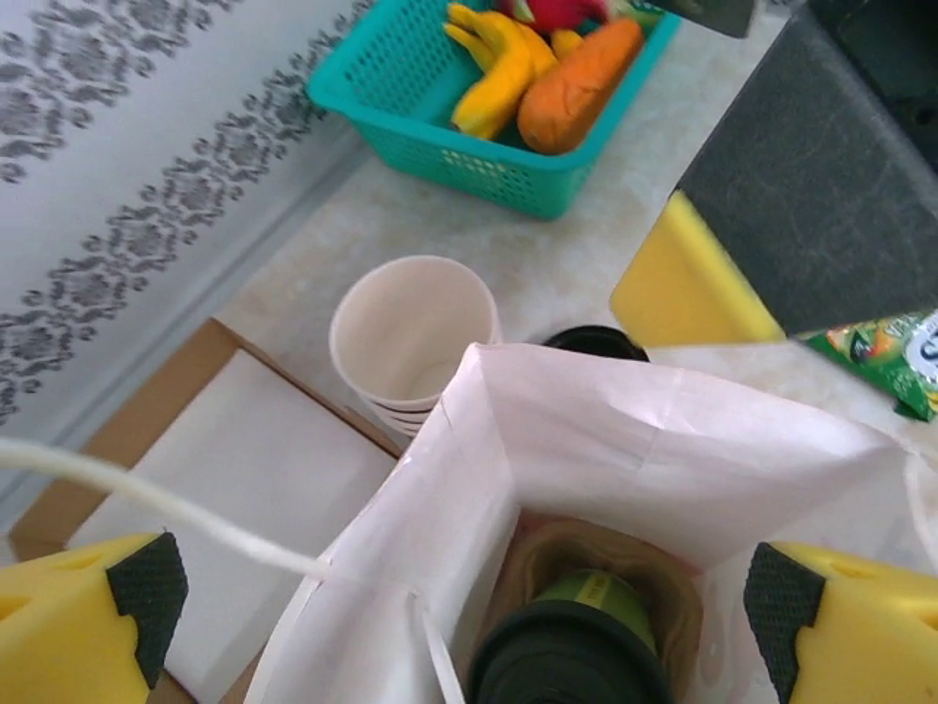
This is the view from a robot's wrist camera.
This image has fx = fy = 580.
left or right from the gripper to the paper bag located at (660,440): Right.
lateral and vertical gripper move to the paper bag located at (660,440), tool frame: 6.3 centimetres to the right / 3.3 centimetres down.
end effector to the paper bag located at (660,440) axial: 8.5 centimetres.
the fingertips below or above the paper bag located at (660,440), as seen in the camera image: Below.
